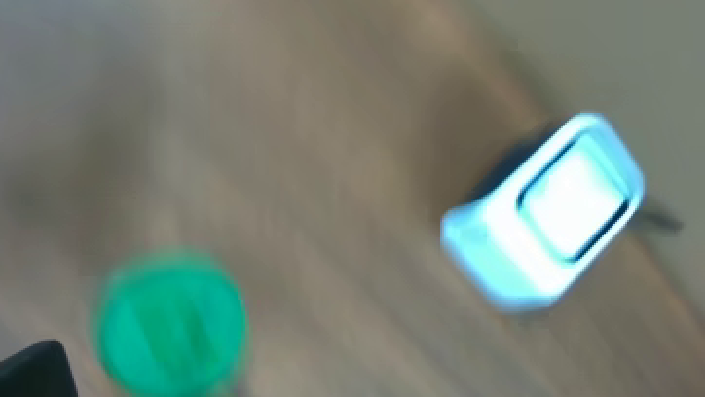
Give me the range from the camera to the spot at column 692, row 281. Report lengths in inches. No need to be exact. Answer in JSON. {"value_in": 23}
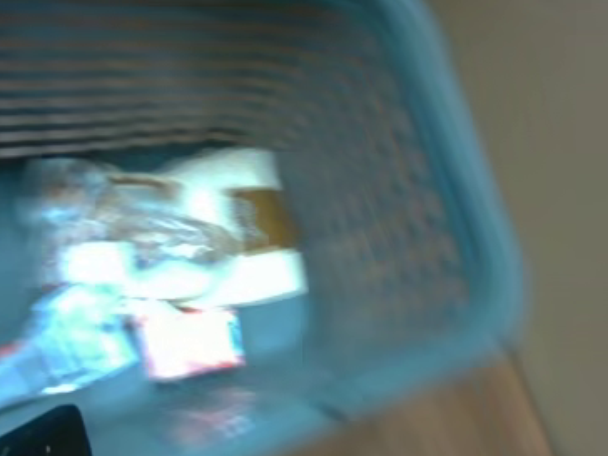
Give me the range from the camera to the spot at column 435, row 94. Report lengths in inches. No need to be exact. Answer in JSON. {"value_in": 15}
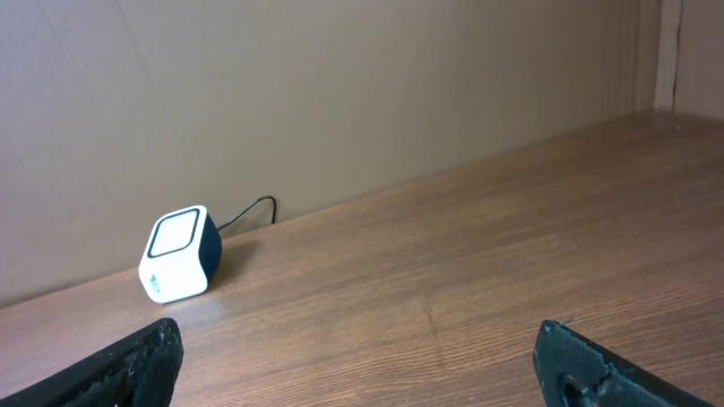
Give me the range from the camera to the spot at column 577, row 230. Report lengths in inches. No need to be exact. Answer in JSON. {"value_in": 16}
